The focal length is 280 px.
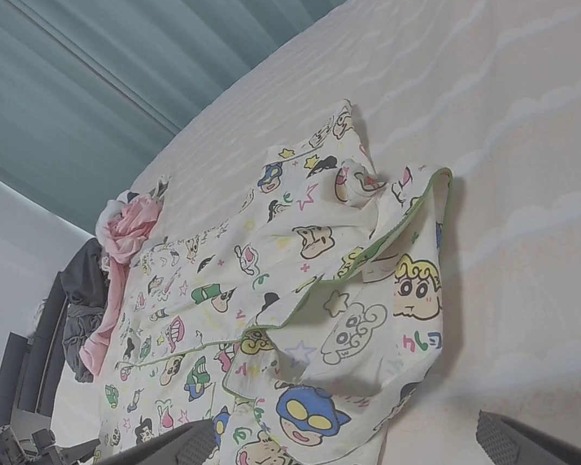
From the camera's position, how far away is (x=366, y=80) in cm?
37.3

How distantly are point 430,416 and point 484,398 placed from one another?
34 mm

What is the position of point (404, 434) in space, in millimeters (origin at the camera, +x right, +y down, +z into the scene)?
(65, 118, 129)

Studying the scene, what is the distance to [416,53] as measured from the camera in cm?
30.2

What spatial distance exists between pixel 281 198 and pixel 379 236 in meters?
0.160

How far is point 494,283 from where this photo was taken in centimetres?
13.1

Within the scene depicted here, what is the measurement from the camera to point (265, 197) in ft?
1.177

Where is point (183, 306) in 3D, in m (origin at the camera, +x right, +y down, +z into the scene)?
(-0.150, 0.096, 0.372)

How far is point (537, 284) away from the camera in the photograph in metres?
0.111

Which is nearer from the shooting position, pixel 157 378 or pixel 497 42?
pixel 497 42

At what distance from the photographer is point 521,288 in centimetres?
11.7

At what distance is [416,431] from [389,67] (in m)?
0.405

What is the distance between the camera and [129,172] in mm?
1939

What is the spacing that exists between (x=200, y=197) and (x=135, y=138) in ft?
4.884

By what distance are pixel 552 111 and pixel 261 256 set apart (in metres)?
0.286

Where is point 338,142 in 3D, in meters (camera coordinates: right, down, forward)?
(0.051, -0.101, 0.312)

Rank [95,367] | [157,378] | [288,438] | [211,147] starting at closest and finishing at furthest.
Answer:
[288,438]
[157,378]
[95,367]
[211,147]

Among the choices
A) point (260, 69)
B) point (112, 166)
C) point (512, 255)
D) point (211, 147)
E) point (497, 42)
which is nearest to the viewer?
point (512, 255)

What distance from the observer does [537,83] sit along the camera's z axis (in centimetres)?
14.5

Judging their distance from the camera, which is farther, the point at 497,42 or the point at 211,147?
the point at 211,147

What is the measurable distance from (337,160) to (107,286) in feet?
2.496

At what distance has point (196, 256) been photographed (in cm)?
43.7

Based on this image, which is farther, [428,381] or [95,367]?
[95,367]
